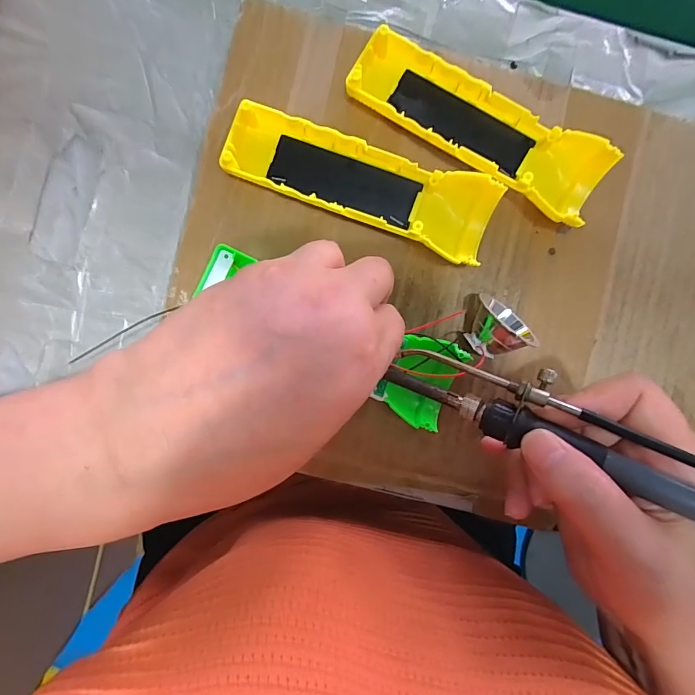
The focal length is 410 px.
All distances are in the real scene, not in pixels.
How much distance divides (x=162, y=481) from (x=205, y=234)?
0.172 m

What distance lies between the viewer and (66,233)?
0.256m

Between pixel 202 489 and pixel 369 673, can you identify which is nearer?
pixel 202 489

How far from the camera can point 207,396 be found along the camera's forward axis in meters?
0.133

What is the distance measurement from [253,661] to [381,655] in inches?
2.19

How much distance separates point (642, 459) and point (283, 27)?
12.48 inches

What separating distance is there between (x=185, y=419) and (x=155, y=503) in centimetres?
2.9

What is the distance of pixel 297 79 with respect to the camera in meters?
0.258

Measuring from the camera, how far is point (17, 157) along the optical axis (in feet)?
0.836

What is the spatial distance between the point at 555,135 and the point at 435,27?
0.110 m

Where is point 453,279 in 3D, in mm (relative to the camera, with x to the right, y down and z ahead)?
(68, -44, 264)

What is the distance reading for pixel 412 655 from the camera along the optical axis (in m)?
0.181

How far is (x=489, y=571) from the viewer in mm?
246

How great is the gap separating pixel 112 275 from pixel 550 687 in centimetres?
31.7

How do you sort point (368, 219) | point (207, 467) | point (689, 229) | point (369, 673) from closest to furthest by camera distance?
point (207, 467), point (369, 673), point (368, 219), point (689, 229)

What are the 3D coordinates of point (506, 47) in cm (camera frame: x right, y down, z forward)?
(10.6, -20.0, 27.1)

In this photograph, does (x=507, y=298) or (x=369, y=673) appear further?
(x=507, y=298)

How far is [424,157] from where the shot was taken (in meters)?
0.261

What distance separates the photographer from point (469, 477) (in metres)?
0.267

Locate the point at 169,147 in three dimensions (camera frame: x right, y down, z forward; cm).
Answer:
(-11.4, -12.8, 26.1)

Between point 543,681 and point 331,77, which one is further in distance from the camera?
point 331,77

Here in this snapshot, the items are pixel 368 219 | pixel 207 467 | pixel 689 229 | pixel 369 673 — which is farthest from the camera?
pixel 689 229

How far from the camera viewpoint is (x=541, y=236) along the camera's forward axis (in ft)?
0.870
